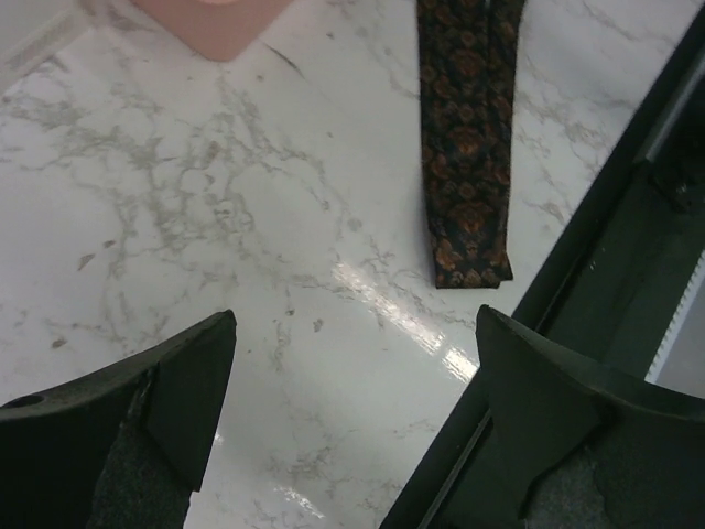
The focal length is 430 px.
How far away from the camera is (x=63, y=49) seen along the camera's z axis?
0.345 metres

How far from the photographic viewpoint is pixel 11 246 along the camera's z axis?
1.022 feet

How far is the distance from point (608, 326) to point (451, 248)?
0.631 feet

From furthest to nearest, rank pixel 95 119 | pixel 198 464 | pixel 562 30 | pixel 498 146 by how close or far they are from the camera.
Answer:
pixel 562 30 > pixel 498 146 > pixel 95 119 > pixel 198 464

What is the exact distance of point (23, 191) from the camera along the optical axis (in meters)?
0.320

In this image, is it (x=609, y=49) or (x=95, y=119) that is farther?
(x=609, y=49)

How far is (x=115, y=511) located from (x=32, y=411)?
1.01 inches

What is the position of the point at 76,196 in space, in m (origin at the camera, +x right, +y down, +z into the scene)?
(-0.217, -0.053, 0.328)

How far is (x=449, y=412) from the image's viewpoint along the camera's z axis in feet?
1.229

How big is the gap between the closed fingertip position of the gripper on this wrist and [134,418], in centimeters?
7.9

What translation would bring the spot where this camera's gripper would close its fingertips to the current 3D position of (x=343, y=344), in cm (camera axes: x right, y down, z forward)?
(-1.2, 4.7, 21.2)

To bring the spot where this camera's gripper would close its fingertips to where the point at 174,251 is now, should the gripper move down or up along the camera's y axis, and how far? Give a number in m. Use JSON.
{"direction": "up", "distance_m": 0.030}

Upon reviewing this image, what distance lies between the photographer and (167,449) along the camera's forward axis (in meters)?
0.097

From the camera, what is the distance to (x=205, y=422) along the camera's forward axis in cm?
12.0

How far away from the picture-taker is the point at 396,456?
0.356 metres

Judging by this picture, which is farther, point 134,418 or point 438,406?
point 438,406

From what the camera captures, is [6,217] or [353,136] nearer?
[6,217]

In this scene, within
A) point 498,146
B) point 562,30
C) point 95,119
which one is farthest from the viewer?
point 562,30

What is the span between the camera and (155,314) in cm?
32.8

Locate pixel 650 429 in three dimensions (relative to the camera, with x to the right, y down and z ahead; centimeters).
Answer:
(4.2, 2.3, 6.1)

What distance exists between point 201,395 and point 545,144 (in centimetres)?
44.3

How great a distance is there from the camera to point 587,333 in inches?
16.53

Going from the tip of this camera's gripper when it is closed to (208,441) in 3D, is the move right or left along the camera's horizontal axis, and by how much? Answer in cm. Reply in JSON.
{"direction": "left", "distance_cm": 4.2}

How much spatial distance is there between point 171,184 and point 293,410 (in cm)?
20.6

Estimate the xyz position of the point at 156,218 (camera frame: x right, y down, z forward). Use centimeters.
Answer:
(-16.0, -3.7, 34.1)

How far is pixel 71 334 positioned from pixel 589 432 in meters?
0.344

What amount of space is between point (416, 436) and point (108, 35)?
423 mm
